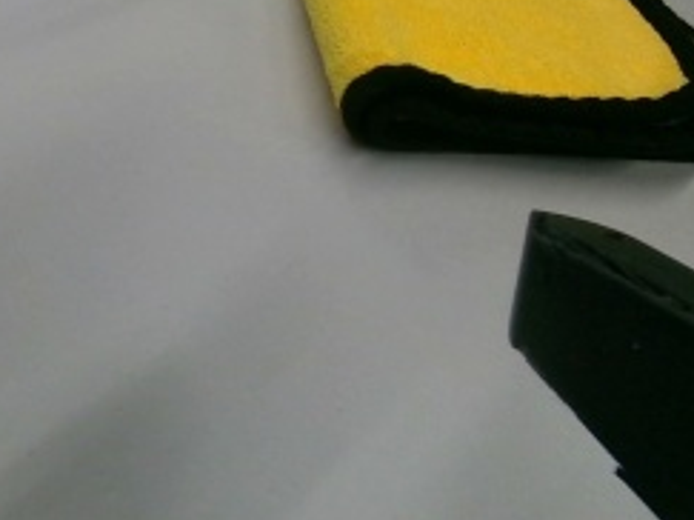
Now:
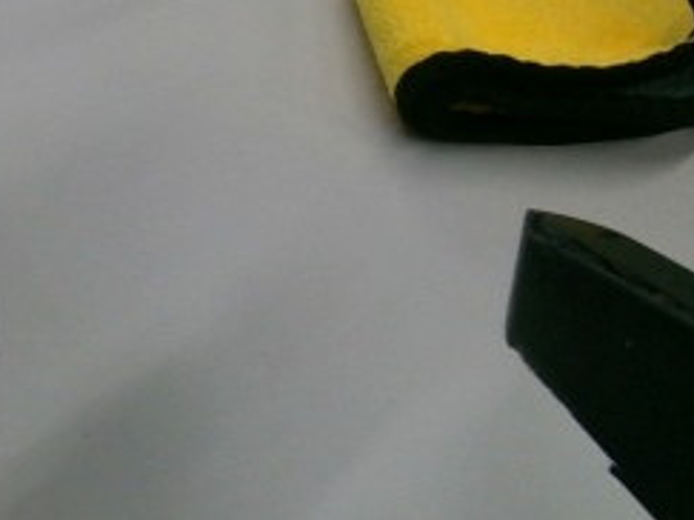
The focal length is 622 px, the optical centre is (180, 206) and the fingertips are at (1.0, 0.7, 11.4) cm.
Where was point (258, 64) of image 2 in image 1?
[211, 74]
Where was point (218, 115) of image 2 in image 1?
[172, 125]
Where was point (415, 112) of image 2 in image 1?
[361, 123]
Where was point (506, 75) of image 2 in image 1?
[448, 87]
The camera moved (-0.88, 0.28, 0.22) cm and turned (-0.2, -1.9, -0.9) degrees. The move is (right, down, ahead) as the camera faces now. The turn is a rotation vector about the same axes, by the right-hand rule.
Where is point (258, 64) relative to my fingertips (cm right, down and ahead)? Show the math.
Match in image 1: (211, 74)
Lens distortion: small
Without the rotation = (211, 74) rotated by (0.2, 1.9, 0.9) degrees = (234, 72)
Disparity in x = 234 - 258 = -24 px
Pixels from centre = 234 - 180 = 54 px
Depth = (focal length × move right - pixels from centre × move ahead) / disparity = (622 × (-0.88) - 54 × 0.22) / (-24) = (-547.36 - 11.88) / (-24) = -559.24 / (-24) = 23.3 cm
Right of the camera = (x - centre x) × depth / focal length = (258 - 180) × 23.3 / 622 = 2.9 cm
Down from the camera = (y - centre y) × depth / focal length = (64 - 206) × 23.3 / 622 = -5.3 cm
Offset = (right, down, depth) - fingertips = (2.9, -5.3, 23.3) - (1.0, 0.7, 11.4) = (1.9, -6.0, 11.9) cm
Would closing now pinch that exact spot? no
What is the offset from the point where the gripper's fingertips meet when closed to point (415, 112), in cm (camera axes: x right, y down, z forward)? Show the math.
Match in image 1: (361, 123)
Lens distortion: small
Without the rotation = (361, 123) rotated by (0.2, 1.9, 0.9) degrees = (385, 123)
Disparity in x = 385 - 415 = -30 px
Pixels from centre = 385 - 180 = 205 px
Depth = (focal length × move right - pixels from centre × move ahead) / disparity = (622 × (-0.88) - 205 × 0.22) / (-30) = (-547.36 - 45.1) / (-30) = -592.46 / (-30) = 19.7 cm
Right of the camera = (x - centre x) × depth / focal length = (415 - 180) × 19.7 / 622 = 7.4 cm
Down from the camera = (y - centre y) × depth / focal length = (112 - 206) × 19.7 / 622 = -3.0 cm
Offset = (right, down, depth) - fingertips = (7.4, -3.0, 19.7) - (1.0, 0.7, 11.4) = (6.4, -3.7, 8.3) cm
Would closing now pinch that exact spot? no
